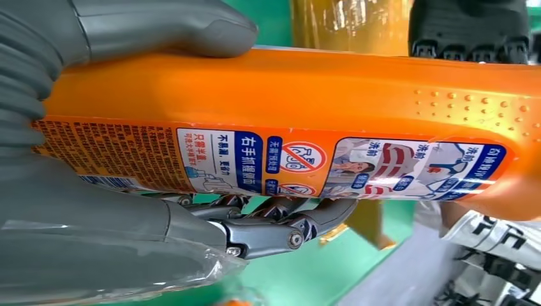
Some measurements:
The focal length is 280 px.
Prompt: depth of pixel (226, 83)
In m, please. Digits only.
Response: 0.095

Prompt: Determine whether pixel (323, 110) is positioned farther from the camera than pixel (327, 27).
Response: no

Prompt: Can you tell how far pixel (222, 110) is from the camera (m)? Digits only.
Response: 0.097

Prompt: Determine whether pixel (390, 85) is positioned at a distance of less than 0.04 metres from the camera.
Response: no

Prompt: How far is pixel (344, 103) from me, looking through this camera (m)? Digits only.
Response: 0.095

Prompt: How far into the scene is pixel (243, 86), counting from the camera (m)? Digits only.
Response: 0.095

Prompt: Using depth, how far is pixel (243, 86) from pixel (390, 85) (m)? Digits only.
Response: 0.050

